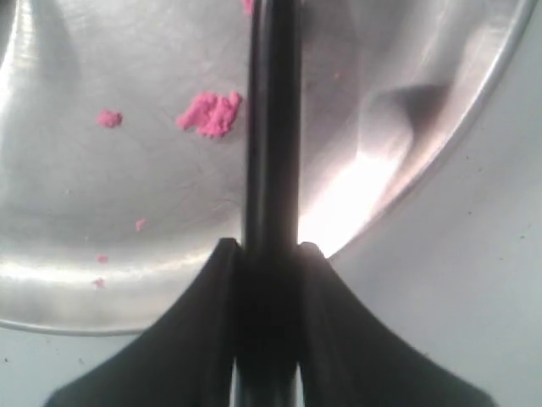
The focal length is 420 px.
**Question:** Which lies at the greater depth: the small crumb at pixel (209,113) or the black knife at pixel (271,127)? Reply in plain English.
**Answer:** Comparing the black knife at pixel (271,127) and the small crumb at pixel (209,113), the more distant object is the small crumb.

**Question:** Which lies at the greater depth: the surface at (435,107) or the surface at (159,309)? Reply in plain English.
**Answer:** Comparing the surface at (159,309) and the surface at (435,107), the more distant object is the surface at (159,309).

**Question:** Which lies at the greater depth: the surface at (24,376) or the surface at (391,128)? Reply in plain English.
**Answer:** Comparing the surface at (391,128) and the surface at (24,376), the more distant object is the surface at (24,376).

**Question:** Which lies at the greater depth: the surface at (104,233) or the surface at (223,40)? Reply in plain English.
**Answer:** Comparing the surface at (223,40) and the surface at (104,233), the more distant object is the surface at (104,233).

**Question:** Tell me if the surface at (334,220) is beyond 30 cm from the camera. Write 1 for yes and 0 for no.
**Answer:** 0

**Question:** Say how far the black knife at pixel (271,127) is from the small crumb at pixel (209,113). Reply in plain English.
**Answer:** The black knife at pixel (271,127) and the small crumb at pixel (209,113) are 3.0 cm apart.

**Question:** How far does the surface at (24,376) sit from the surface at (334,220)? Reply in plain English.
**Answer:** Measured in 3D, the distance from the surface at (334,220) to the surface at (24,376) is 13.9 cm.

